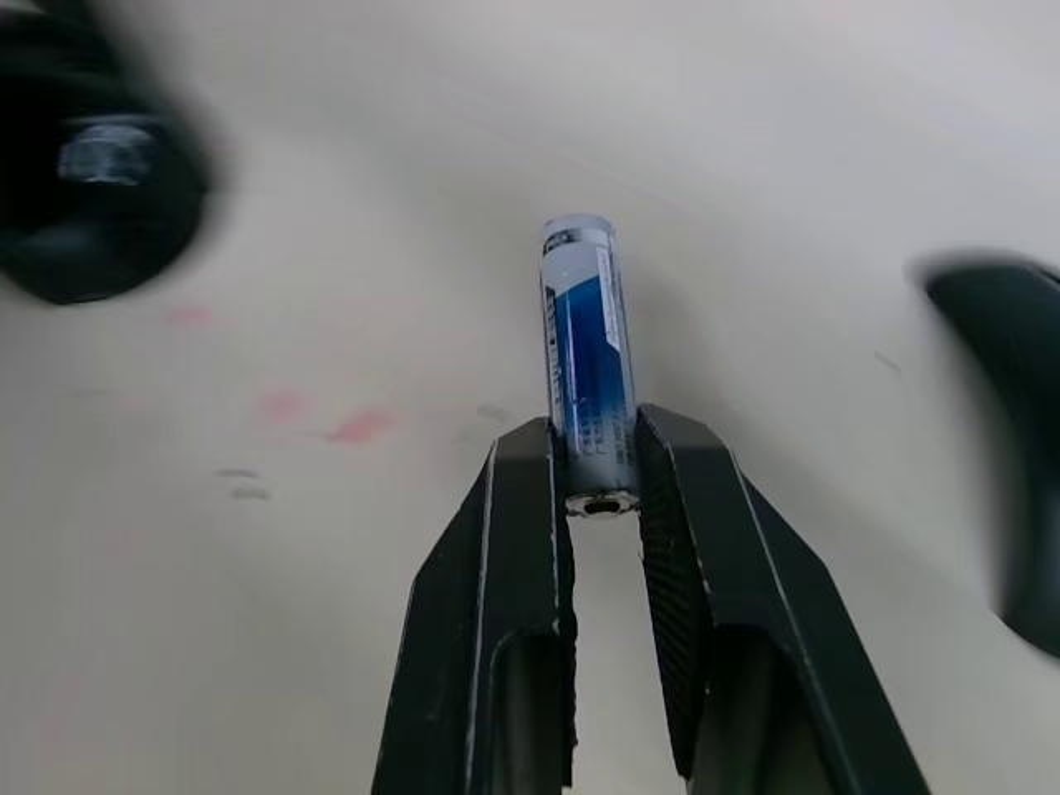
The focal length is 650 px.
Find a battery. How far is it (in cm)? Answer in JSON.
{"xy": [587, 343], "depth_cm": 10.3}
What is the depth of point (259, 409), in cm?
15.9
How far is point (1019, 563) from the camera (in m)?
0.15
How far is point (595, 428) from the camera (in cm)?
9.5
